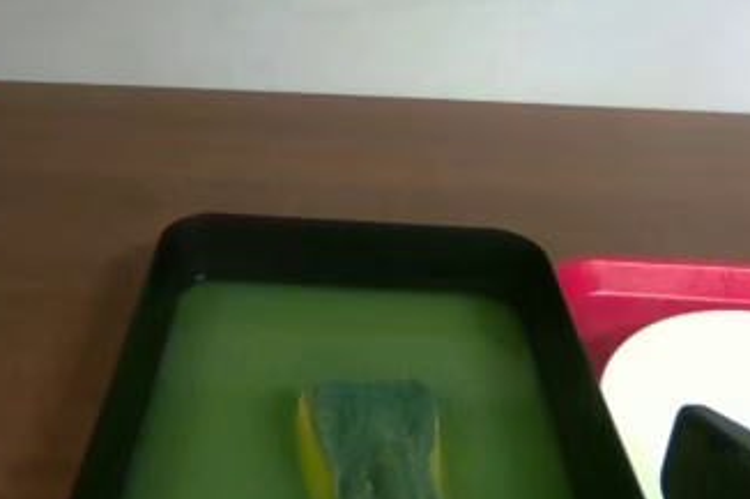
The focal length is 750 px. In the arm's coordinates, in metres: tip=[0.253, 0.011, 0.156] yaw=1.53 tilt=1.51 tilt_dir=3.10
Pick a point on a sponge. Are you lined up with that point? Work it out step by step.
Sponge: at (376, 477)
Spot straight below the gripper: below the image
Offset right in the image: about 0.032 m
Offset up in the image: about 0.109 m
Image right, in the arm's axes = (cos(yaw), sin(yaw)) = (cos(1.53), sin(1.53)) = (0.041, 0.999)
Image up, in the arm's axes = (-sin(yaw), cos(yaw)) = (-0.999, 0.041)
Move = offset right * image right + offset up * image up = 0.032 * (0.041, 0.999) + 0.109 * (-0.999, 0.041) = (-0.108, 0.036) m
Goal = tip + move = (0.253, 0.011) + (-0.108, 0.036) = (0.145, 0.047) m
Distance to move = sqrt((-0.108)^2 + 0.036^2) = 0.114 m
Lined up (within 0.02 m)? 0.114 >= 0.02, so no
